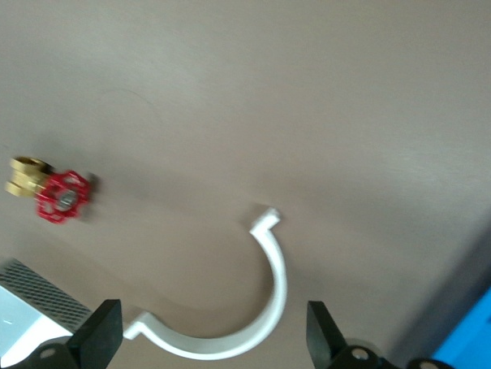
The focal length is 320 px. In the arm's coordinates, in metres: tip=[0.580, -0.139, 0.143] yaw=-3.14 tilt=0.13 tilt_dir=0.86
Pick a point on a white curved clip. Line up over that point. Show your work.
White curved clip: at (225, 347)
Spot straight below the gripper: (236, 234)
Gap right in the picture ≈ -0.012 m
Gap up in the picture ≈ -0.114 m
Picture right, in the arm's axes = (cos(yaw), sin(yaw)) = (cos(-3.14), sin(-3.14)) = (-1.000, -0.002)
Picture up, in the arm's axes = (-sin(yaw), cos(yaw)) = (0.002, -1.000)
Move = gap right × picture right + gap up × picture up = -0.012 × (-1.000, -0.002) + (-0.114) × (0.002, -1.000) = (0.012, 0.114) m
Goal = tip + move = (0.580, -0.139) + (0.012, 0.114) = (0.592, -0.025) m
Distance to move = √(0.012² + 0.114²) = 0.115 m
Lined up to begin with (within 0.02 m)? 0.115 ≥ 0.02, so no
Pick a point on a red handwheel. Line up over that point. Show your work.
Red handwheel: at (66, 191)
Spot straight below the gripper: (236, 234)
Gap right in the picture ≈ -0.149 m
Gap up in the picture ≈ 0.049 m
Picture right, in the arm's axes = (cos(yaw), sin(yaw)) = (cos(-3.14), sin(-3.14)) = (-1.000, -0.002)
Picture up, in the arm's axes = (-sin(yaw), cos(yaw)) = (0.002, -1.000)
Move = gap right × picture right + gap up × picture up = -0.149 × (-1.000, -0.002) + 0.049 × (0.002, -1.000) = (0.149, -0.049) m
Goal = tip + move = (0.580, -0.139) + (0.149, -0.049) = (0.729, -0.188) m
Distance to move = √(0.149² + (-0.049)²) = 0.157 m
Lined up to begin with (within 0.02 m)? 0.157 ≥ 0.02, so no
